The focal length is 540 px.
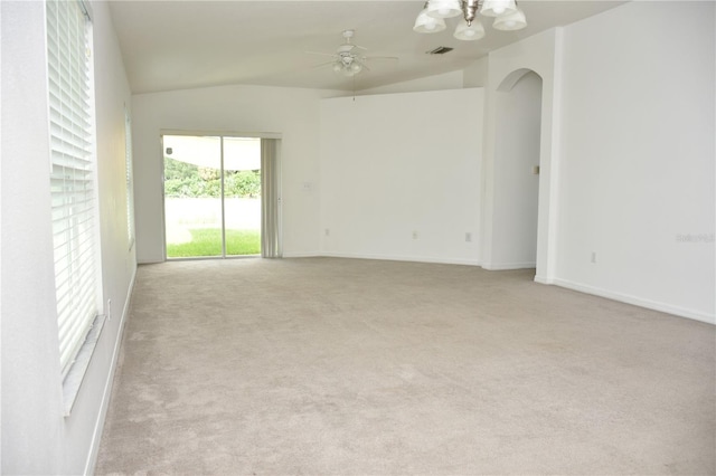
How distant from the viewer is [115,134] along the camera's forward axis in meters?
4.68

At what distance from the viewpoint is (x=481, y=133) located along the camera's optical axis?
330 inches

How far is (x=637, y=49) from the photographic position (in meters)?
5.55

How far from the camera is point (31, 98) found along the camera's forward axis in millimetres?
1479

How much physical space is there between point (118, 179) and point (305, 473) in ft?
10.8

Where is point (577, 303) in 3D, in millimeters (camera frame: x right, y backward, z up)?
(2319, -5730, -690)

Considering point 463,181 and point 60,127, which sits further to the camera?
point 463,181

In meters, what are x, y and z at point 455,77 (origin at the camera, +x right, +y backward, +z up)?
(1.62, -9.02, 2.66)

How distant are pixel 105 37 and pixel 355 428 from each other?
3.25 meters

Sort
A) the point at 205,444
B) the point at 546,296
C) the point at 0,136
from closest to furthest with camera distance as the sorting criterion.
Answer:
the point at 0,136
the point at 205,444
the point at 546,296

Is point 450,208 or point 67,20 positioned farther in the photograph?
point 450,208

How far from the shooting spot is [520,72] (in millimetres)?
7414

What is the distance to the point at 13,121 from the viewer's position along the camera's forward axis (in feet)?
4.66

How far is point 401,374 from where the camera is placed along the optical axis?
354 centimetres

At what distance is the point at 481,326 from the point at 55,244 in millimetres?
3631

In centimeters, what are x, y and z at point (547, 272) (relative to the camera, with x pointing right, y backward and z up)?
(239, -686, -43)

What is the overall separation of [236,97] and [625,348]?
23.8 feet

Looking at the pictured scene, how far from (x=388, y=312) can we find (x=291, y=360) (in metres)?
1.69

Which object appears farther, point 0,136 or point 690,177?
point 690,177

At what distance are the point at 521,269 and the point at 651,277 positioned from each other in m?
2.68

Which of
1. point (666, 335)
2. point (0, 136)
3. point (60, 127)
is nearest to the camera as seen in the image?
point (0, 136)

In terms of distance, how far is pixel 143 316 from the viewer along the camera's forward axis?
5.15 metres

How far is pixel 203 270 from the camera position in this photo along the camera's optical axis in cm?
797
